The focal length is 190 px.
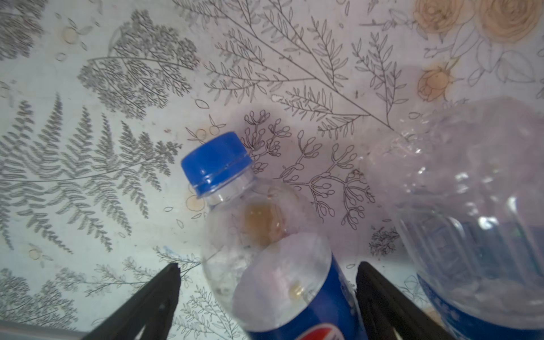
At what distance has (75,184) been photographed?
0.429 ft

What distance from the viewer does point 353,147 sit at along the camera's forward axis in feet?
0.406

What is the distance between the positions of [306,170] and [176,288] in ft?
0.308

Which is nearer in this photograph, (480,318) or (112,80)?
(480,318)

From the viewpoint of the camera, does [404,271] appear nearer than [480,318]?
No

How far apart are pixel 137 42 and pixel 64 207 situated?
11.8cm

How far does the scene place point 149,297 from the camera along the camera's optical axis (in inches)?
2.83

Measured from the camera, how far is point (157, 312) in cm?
7.9

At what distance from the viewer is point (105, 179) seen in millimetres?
130

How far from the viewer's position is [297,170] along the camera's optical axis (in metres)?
0.126

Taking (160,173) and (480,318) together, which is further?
(160,173)

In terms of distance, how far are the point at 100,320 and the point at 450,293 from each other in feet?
0.740

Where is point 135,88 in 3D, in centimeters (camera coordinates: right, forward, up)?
(-8.5, 12.1, 4.7)

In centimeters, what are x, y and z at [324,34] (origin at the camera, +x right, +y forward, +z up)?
(3.4, 11.5, 7.4)

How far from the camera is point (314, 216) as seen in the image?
130 mm

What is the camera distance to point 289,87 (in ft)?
0.392

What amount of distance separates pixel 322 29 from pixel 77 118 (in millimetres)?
165

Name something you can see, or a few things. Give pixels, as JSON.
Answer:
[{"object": "glossy label", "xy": [324, 308]}, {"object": "blue-cap bottle", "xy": [265, 235]}]
